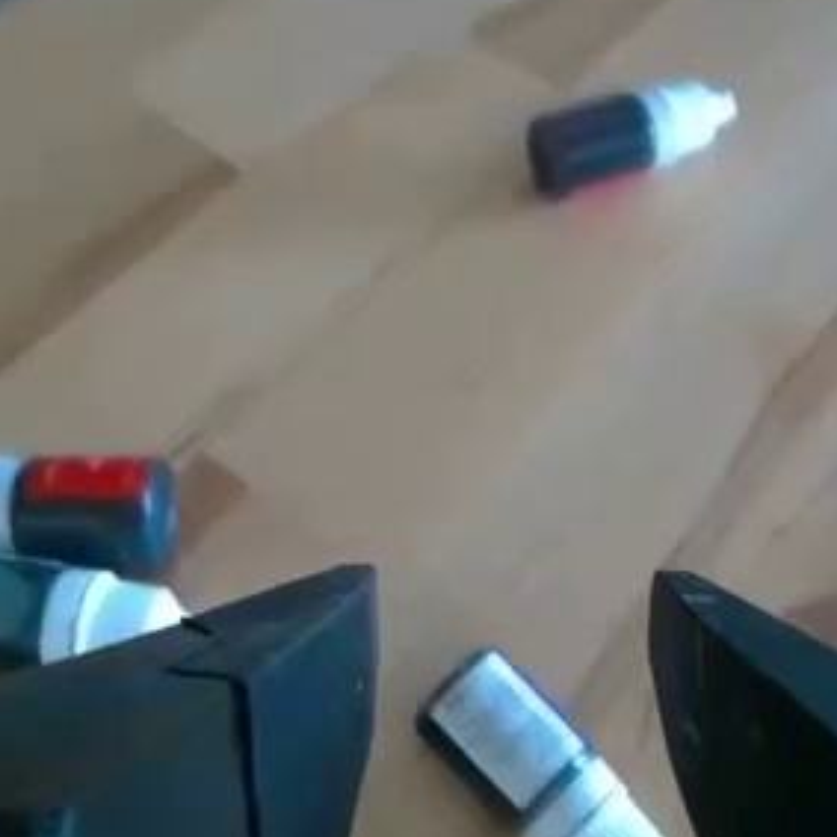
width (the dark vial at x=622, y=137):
0.018 m.
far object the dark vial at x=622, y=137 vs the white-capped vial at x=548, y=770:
The dark vial.
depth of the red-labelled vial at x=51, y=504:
0.158 m.
